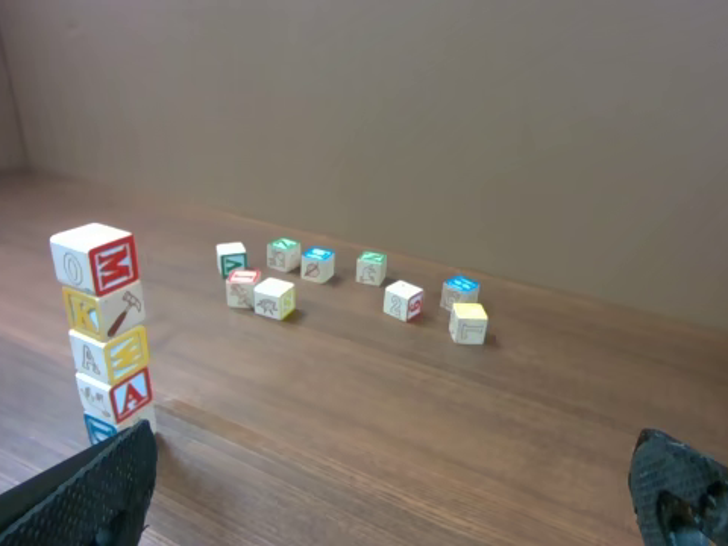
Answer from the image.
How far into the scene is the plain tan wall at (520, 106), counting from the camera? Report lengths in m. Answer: 0.552 m.
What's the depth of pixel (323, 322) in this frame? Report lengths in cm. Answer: 50.7 cm.
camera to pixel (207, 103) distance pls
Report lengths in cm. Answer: 74.4 cm.
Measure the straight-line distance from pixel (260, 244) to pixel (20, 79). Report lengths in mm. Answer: 599 mm.
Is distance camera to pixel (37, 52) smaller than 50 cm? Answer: No.
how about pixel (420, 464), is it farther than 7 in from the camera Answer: Yes.
